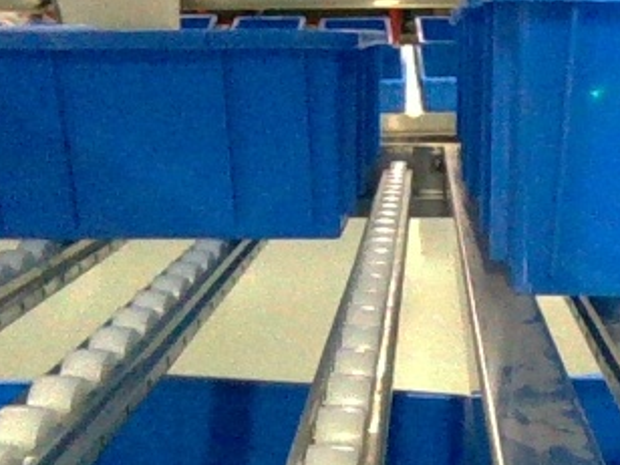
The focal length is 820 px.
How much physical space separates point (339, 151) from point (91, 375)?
312 mm

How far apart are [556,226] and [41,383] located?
28.2 cm

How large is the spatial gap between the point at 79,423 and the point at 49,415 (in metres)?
0.021

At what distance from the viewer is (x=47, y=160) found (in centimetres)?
71.3

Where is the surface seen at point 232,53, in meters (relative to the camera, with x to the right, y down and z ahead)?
(-0.057, -0.138, 0.671)

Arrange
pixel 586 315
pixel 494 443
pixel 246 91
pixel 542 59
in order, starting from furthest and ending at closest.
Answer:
pixel 246 91, pixel 586 315, pixel 542 59, pixel 494 443

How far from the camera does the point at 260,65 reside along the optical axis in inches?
26.43

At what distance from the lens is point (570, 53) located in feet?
1.330

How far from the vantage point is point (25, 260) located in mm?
695

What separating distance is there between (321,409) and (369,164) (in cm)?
62.5

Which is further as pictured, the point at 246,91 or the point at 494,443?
the point at 246,91

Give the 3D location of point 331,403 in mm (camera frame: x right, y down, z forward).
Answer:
(11, 86, 404)

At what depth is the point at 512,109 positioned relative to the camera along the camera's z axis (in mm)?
435

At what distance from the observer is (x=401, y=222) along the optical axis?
0.776 meters

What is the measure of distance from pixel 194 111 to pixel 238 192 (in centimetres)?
7.2

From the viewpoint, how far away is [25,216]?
0.731m

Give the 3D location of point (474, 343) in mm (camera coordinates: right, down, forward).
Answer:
(83, 56, 405)

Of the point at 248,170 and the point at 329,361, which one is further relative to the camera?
the point at 248,170

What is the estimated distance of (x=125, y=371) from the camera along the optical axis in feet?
1.577

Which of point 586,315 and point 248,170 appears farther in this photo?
point 248,170

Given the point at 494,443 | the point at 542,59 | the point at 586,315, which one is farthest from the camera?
the point at 586,315

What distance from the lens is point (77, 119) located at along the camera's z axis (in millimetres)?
700

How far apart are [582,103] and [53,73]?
438 mm
